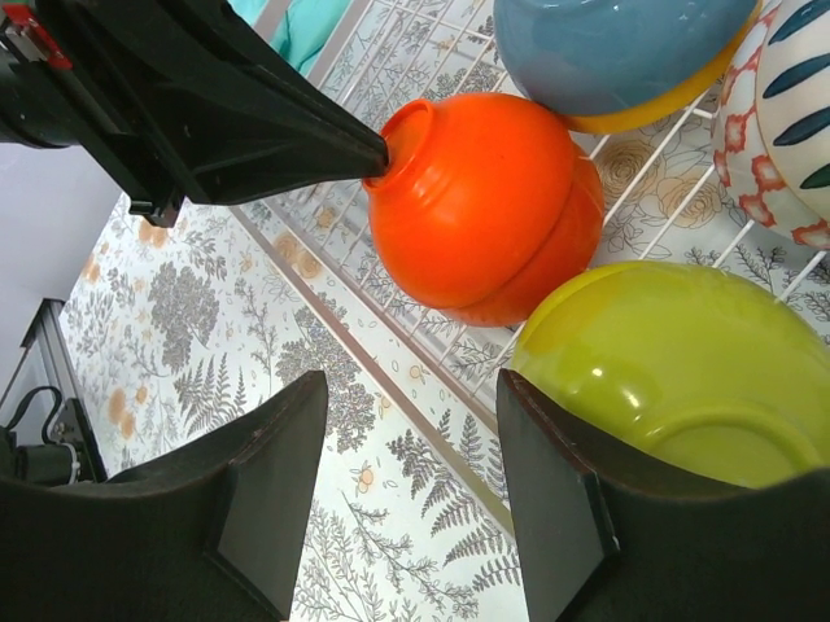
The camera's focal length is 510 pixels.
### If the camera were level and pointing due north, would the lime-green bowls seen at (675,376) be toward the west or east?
east

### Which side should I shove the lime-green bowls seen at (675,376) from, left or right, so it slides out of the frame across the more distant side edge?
right

